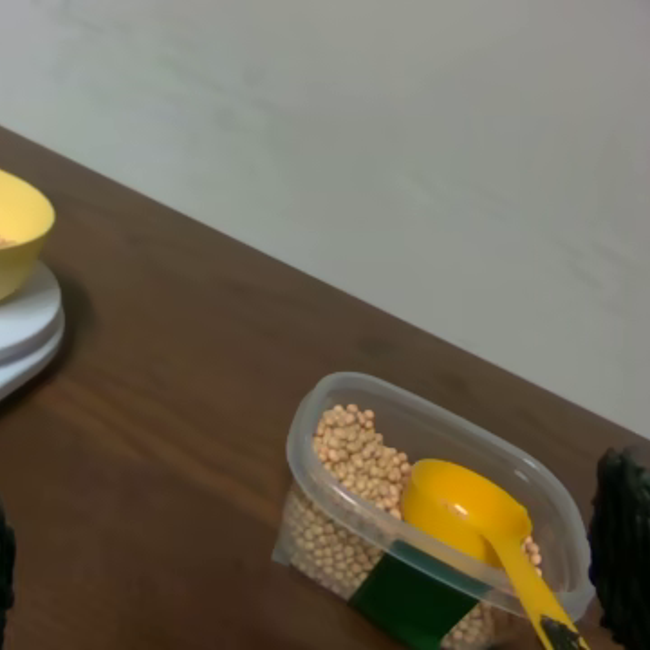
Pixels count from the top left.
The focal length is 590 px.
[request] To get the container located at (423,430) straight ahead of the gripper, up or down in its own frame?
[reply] down
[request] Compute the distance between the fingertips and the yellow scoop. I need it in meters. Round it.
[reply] 0.21
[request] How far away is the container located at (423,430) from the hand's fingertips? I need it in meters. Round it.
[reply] 0.27
